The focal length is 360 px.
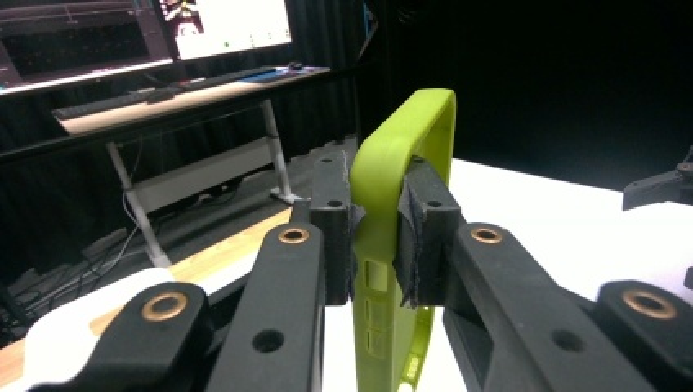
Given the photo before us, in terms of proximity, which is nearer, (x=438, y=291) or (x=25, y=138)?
(x=438, y=291)

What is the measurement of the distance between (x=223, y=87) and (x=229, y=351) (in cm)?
157.0

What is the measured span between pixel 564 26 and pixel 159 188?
1.715 meters

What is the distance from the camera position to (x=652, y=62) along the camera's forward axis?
2.931ft

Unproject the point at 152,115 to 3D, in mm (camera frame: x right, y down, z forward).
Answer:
(-587, -247, 1070)

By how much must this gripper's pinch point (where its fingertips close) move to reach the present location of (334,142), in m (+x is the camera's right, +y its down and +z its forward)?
(-0.104, -0.422, 2.679)

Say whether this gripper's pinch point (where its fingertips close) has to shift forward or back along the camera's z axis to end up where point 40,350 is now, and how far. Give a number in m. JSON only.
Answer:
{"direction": "forward", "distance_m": 0.140}

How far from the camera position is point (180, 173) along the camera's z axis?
68.15 inches

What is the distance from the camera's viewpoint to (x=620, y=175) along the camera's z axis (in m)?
1.036

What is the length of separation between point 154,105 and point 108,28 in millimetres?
420

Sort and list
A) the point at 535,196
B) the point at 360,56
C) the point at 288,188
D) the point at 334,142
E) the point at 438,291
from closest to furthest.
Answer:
the point at 438,291, the point at 535,196, the point at 360,56, the point at 288,188, the point at 334,142

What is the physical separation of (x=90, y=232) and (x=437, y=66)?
192.0cm

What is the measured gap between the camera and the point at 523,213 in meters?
0.488

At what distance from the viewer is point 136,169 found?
1814 millimetres

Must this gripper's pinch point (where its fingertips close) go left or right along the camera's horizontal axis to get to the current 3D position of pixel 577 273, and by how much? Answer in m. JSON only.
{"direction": "right", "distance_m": 0.237}

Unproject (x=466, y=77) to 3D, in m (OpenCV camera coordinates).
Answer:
(0.458, -0.453, 1.347)

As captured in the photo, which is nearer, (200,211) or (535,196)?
(535,196)

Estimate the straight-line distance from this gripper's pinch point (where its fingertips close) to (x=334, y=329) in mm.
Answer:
272

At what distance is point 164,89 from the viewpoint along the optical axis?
1.513 meters

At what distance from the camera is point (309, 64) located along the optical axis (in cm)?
239.5

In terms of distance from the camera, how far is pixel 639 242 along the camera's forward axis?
0.405 m

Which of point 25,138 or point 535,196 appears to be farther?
point 25,138

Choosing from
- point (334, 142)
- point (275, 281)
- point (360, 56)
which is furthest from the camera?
point (334, 142)

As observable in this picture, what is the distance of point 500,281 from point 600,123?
4.033 feet

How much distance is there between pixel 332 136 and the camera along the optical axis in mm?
2775

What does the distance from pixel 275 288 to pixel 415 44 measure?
1.591 metres

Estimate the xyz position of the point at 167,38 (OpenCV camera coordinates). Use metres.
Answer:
(-0.768, -0.680, 1.513)
